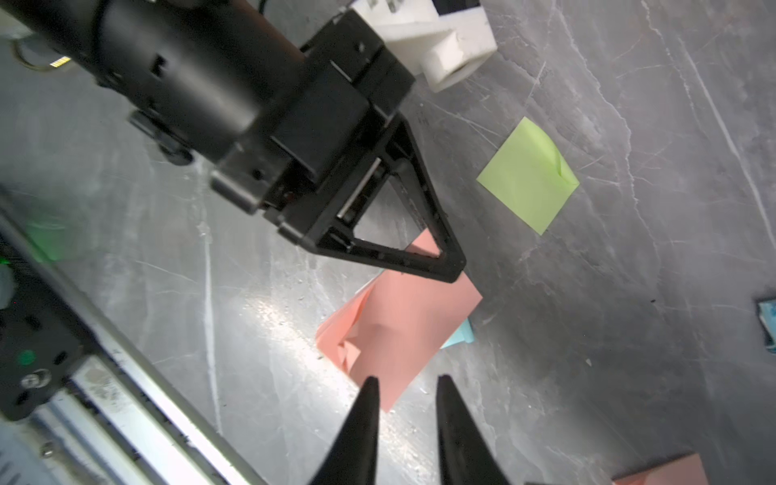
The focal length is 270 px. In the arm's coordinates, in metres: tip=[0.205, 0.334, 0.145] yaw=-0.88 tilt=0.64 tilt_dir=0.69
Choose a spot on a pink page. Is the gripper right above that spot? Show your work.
Pink page: pixel (384, 336)
Going straight down, the gripper lands at: (401, 360)
Gap right in the picture: about -0.008 m
Gap up in the picture: about 0.012 m
Picture right, in the arm's axes = (cos(yaw), sin(yaw)) = (cos(-0.88), sin(-0.88)) = (0.637, -0.771)
Picture up, in the arm's axes = (-sin(yaw), cos(yaw)) = (0.771, 0.637)
Move = gap right * picture right + gap up * picture up = -0.008 * (0.637, -0.771) + 0.012 * (0.771, 0.637) = (0.004, 0.014) m
Target = tip + move = (0.205, 0.334) + (0.004, 0.014) = (0.209, 0.348) m
Distance to move = sqrt(0.004^2 + 0.014^2) = 0.015 m
Lined up (within 0.02 m)? 0.015 < 0.02, so yes
